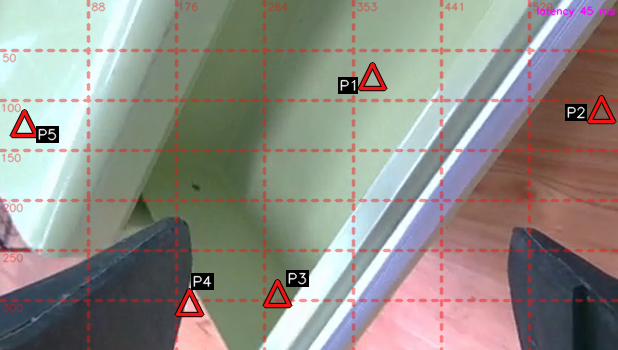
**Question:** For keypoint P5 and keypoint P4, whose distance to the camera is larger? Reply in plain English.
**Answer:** Between keypoint P5 and keypoint P4, the more distant from the lens is keypoint P4.

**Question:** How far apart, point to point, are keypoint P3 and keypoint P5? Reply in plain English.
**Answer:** The Euclidean distance from keypoint P3 to keypoint P5 measures 5.0 inches.

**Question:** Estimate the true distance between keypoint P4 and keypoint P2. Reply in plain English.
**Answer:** From keypoint P4 to keypoint P2 it is 14.0 inches.

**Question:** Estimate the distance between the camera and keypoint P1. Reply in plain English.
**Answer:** Judging by eye, keypoint P1 is 10.6 inches from the camera.

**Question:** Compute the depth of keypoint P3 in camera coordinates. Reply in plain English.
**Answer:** The z-distance from the camera to keypoint P3 is 11.2 inches.

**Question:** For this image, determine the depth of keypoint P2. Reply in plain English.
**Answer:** Along the camera's viewing axis, keypoint P2 is 10.5 inches out.

